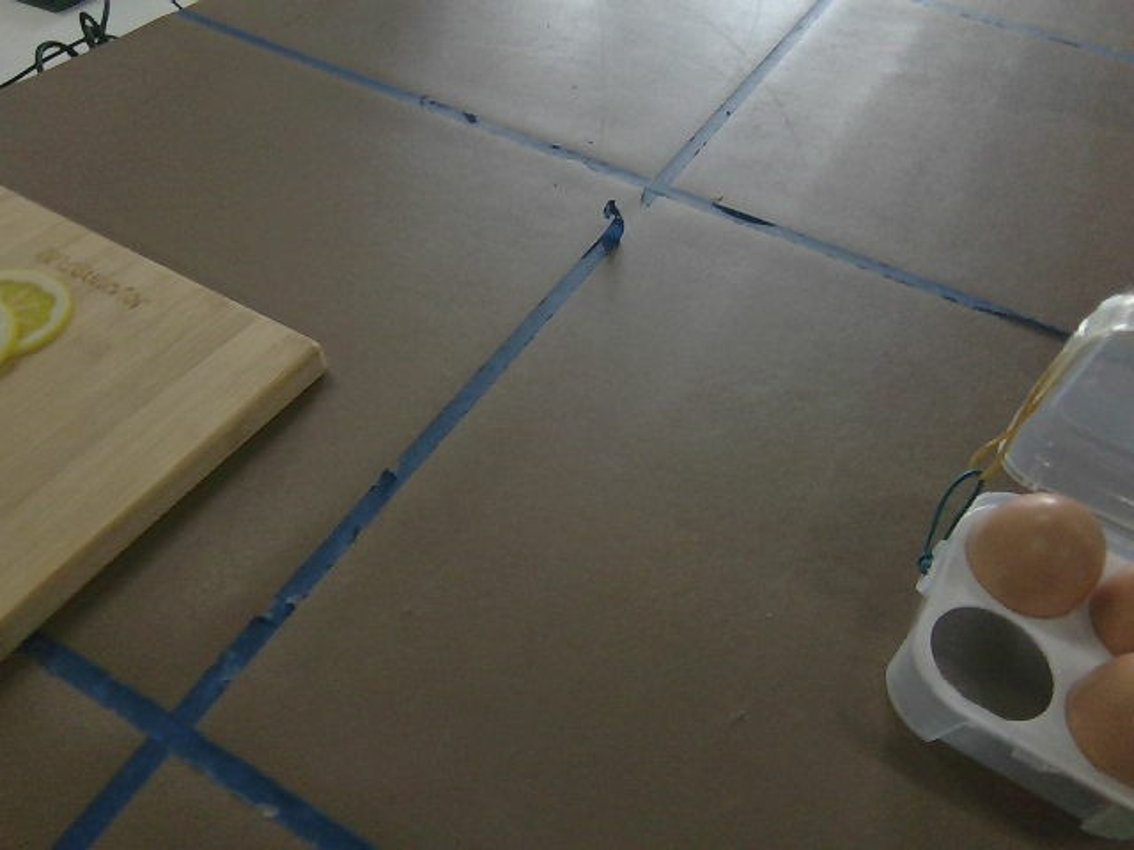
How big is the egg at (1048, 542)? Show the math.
True span ≈ 4.2 cm
Endpoints: (994, 597), (1083, 508)
Span in the image = √((1083 − 994)² + (597 − 508)²) = 126 px
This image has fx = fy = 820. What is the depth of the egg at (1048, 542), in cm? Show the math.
Distance from the camera = focal length × true span ÷ span in the image = 820 × 4.2 ÷ 126 = 27.3 cm
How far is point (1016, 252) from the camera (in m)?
0.484
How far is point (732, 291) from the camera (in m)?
0.445
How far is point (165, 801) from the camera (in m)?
0.263
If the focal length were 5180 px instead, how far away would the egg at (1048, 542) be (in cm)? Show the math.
Distance from the camera = focal length × true span ÷ span in the image = 5180 × 4.2 ÷ 126 = 172.7 cm
